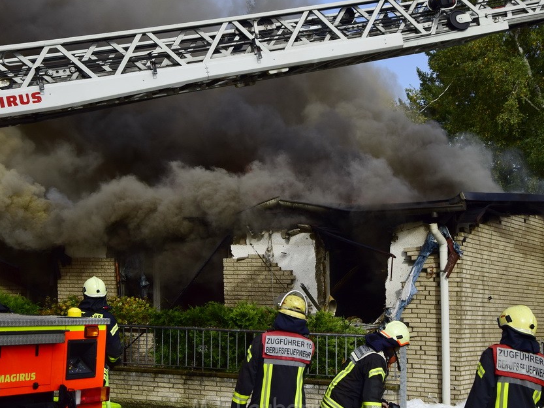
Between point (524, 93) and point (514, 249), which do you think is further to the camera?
point (524, 93)

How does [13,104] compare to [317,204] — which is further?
[317,204]

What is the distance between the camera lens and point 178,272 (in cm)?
1288

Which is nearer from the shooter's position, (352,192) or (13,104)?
(13,104)

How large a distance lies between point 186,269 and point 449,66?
44.1 feet

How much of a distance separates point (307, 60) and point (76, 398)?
5.22m

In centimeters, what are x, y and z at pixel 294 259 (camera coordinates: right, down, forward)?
(35, 87, 1137)

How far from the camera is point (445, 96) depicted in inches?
937

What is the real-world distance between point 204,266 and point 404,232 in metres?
3.43

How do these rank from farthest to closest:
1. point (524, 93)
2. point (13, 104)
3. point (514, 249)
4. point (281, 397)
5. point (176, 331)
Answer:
point (524, 93), point (514, 249), point (176, 331), point (13, 104), point (281, 397)

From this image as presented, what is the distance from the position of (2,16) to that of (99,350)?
9849 millimetres

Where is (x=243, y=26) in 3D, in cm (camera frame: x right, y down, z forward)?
(-34, -215, 878)

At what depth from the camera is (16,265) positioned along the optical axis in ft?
45.3

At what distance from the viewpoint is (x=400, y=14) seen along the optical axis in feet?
30.3

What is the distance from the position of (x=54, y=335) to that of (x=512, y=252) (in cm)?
929

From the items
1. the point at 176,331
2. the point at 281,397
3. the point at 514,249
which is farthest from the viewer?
the point at 514,249

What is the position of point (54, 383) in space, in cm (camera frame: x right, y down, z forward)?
(-146, 121, 484)

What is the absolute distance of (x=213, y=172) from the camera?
12379 mm

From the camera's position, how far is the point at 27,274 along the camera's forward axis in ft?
45.4

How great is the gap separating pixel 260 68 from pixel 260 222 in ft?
11.4

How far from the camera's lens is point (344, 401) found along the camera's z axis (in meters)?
4.93

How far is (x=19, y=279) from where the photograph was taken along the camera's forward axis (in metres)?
13.9

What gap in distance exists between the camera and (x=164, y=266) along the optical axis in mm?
12937
